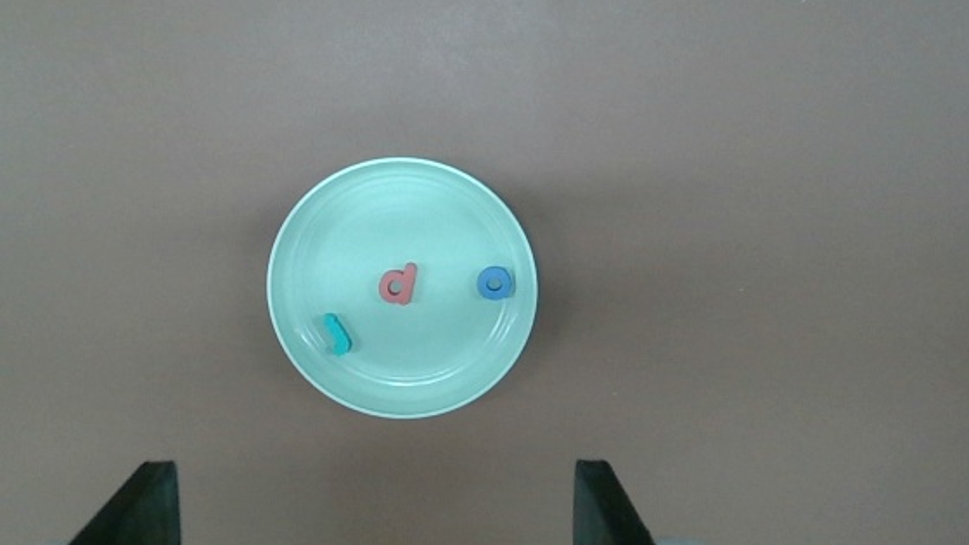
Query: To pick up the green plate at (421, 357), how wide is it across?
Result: Somewhere near 7.7 inches.
